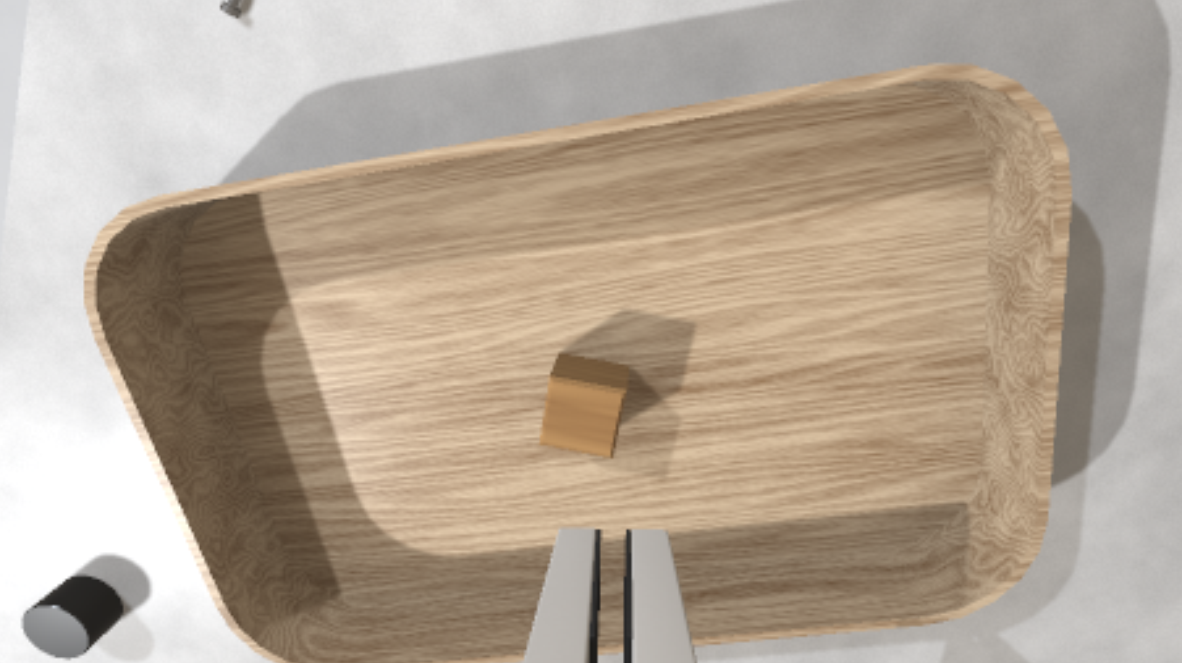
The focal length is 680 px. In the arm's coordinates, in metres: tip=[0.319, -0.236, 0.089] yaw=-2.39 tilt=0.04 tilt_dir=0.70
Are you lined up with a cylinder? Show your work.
Cylinder: at (72, 617)
Going straight down, the gripper lands at: (636, 311)
Error right in the picture ≈ -0.238 m
Error up in the picture ≈ -0.140 m
Picture right, in the arm's axes = (cos(yaw), sin(yaw)) = (cos(-2.39), sin(-2.39)) = (-0.731, -0.683)
Picture up, in the arm's axes = (-sin(yaw), cos(yaw)) = (0.683, -0.731)
Move = error right * picture right + error up * picture up = -0.238 * (-0.731, -0.683) + (-0.140) * (0.683, -0.731) = (0.078, 0.265) m
New position = tip + move = (0.319, -0.236) + (0.078, 0.265) = (0.397, 0.029) m
Length of the move = sqrt(0.078^2 + 0.265^2) = 0.276 m
Lined up (within 0.02 m)? 0.276 >= 0.02, so no
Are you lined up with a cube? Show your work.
Cube: at (585, 404)
Going straight down, the gripper lands at: (636, 311)
Error right in the picture ≈ -0.016 m
Error up in the picture ≈ -0.026 m
Picture right, in the arm's axes = (cos(yaw), sin(yaw)) = (cos(-2.39), sin(-2.39)) = (-0.731, -0.683)
Picture up, in the arm's axes = (-sin(yaw), cos(yaw)) = (0.683, -0.731)
Move = error right * picture right + error up * picture up = -0.016 * (-0.731, -0.683) + (-0.026) * (0.683, -0.731) = (-0.006, 0.030) m
New position = tip + move = (0.319, -0.236) + (-0.006, 0.030) = (0.313, -0.206) m
Length of the move = sqrt((-0.006)^2 + 0.030^2) = 0.031 m
Lined up (within 0.02 m)? 0.031 >= 0.02, so no
